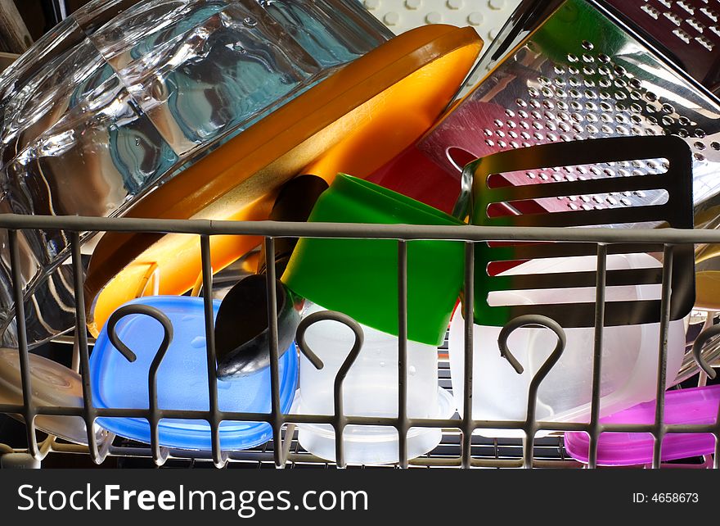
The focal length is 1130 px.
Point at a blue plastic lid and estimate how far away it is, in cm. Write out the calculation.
Pixel: (182, 379)
Opposite edges: (93, 350), (288, 410)
Apparent size = √((288 - 93)² + (410 - 350)²) = 204 px
Physical size ≈ 8.4 cm
Distance = focal length × physical size / apparent size = 1130 × 8.4 / 204 = 46.5 cm
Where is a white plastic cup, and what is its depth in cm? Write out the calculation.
Pixel: (573, 360)
Opposite edges: (452, 383), (683, 323)
Apparent size = √((683 - 452)² + (383 - 323)²) = 239 px
Physical size ≈ 9.7 cm
Distance = focal length × physical size / apparent size = 1130 × 9.7 / 239 = 45.9 cm
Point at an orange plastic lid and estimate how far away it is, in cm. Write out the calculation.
Pixel: (278, 156)
Opposite edges: (85, 297), (474, 34)
Apparent size = √((474 - 85)² + (297 - 34)²) = 470 px
Physical size ≈ 19.4 cm
Distance = focal length × physical size / apparent size = 1130 × 19.4 / 470 = 46.6 cm
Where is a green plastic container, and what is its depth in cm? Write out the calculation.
Pixel: (377, 262)
Opposite edges: (308, 219), (454, 305)
Apparent size = √((454 - 308)² + (305 - 219)²) = 169 px
Physical size ≈ 6.6 cm
Distance = focal length × physical size / apparent size = 1130 × 6.6 / 169 = 44.1 cm
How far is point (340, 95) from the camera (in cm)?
45.2
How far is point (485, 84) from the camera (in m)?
0.486
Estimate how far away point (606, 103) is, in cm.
47.9
